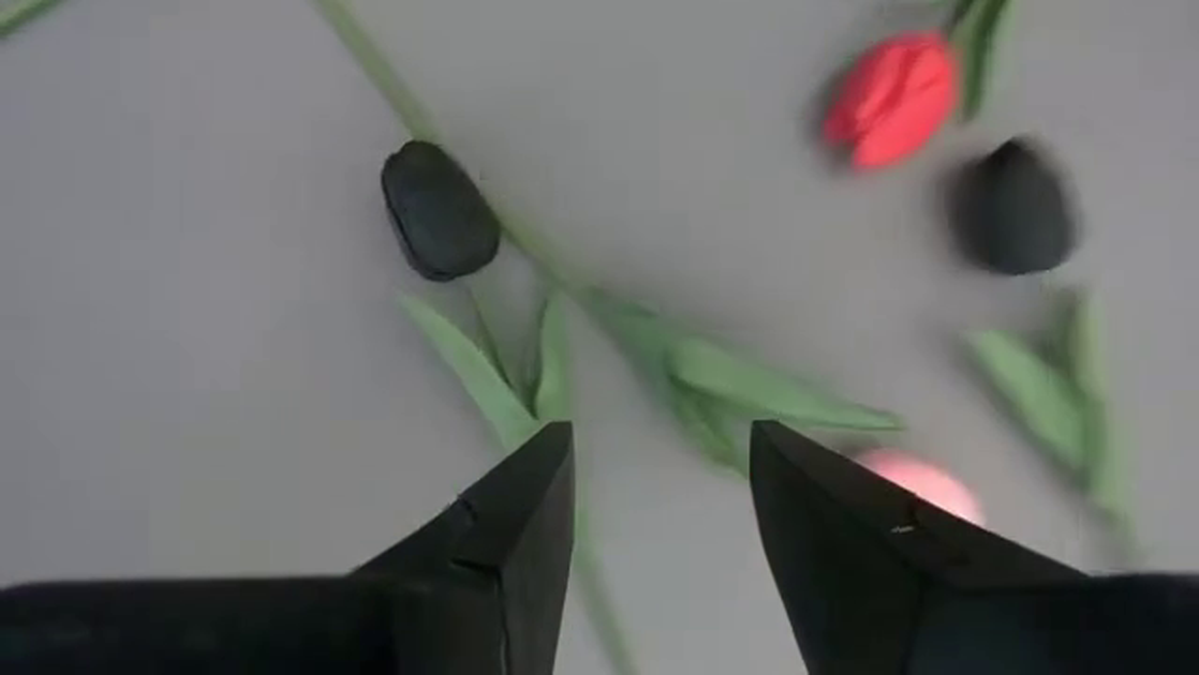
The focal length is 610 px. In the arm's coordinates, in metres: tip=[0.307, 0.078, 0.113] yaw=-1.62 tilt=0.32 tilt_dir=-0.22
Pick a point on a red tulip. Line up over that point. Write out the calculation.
Red tulip: at (890, 98)
Going straight down, the gripper lands at: (613, 377)
Gap right in the picture ≈ 0.089 m
Gap up in the picture ≈ 0.095 m
Picture right, in the arm's axes = (cos(yaw), sin(yaw)) = (cos(-1.62), sin(-1.62)) = (-0.049, -0.999)
Picture up, in the arm's axes = (-sin(yaw), cos(yaw)) = (0.999, -0.049)
Move = gap right × picture right + gap up × picture up = 0.089 × (-0.049, -0.999) + 0.095 × (0.999, -0.049) = (0.091, -0.094) m
Goal = tip + move = (0.307, 0.078) + (0.091, -0.094) = (0.398, -0.016) m
Distance to move = √(0.091² + (-0.094)²) = 0.131 m
Lined up already (within 0.02 m)? 0.131 ≥ 0.02, so no
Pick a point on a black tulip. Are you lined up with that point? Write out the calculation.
Black tulip: at (441, 212)
Going straight down, the gripper lands at: (613, 377)
Gap right in the picture ≈ -0.057 m
Gap up in the picture ≈ 0.055 m
Picture right, in the arm's axes = (cos(yaw), sin(yaw)) = (cos(-1.62), sin(-1.62)) = (-0.049, -0.999)
Picture up, in the arm's axes = (-sin(yaw), cos(yaw)) = (0.999, -0.049)
Move = gap right × picture right + gap up × picture up = -0.057 × (-0.049, -0.999) + 0.055 × (0.999, -0.049) = (0.058, 0.054) m
Goal = tip + move = (0.307, 0.078) + (0.058, 0.054) = (0.365, 0.132) m
Distance to move = √(0.058² + 0.054²) = 0.079 m
Lined up (within 0.02 m)? 0.079 ≥ 0.02, so no
